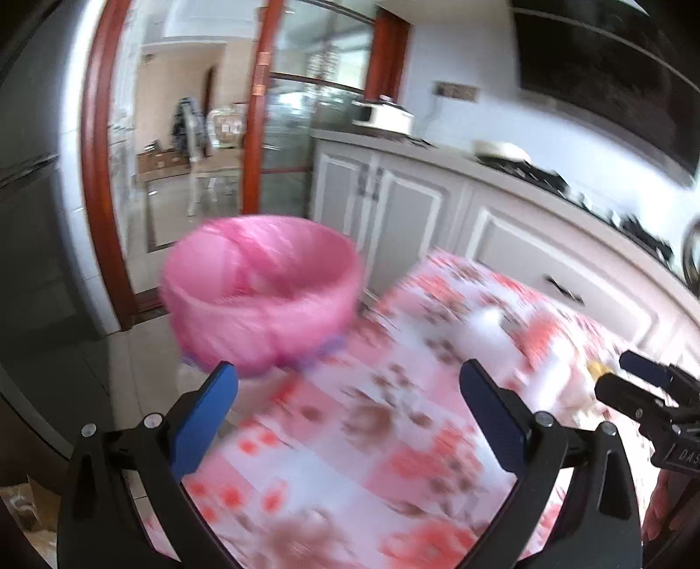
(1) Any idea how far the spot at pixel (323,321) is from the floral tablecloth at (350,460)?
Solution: Around 12.9 cm.
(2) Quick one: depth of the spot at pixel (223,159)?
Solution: Around 232.0 cm.
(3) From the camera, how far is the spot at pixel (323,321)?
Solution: Around 25.1 cm.
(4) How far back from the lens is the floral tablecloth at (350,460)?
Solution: Around 18.8 cm.
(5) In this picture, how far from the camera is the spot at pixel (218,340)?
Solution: Around 22.5 cm.
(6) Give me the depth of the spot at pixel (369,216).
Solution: Around 103.1 cm.
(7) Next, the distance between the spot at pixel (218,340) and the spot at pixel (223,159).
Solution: Around 275.5 cm.
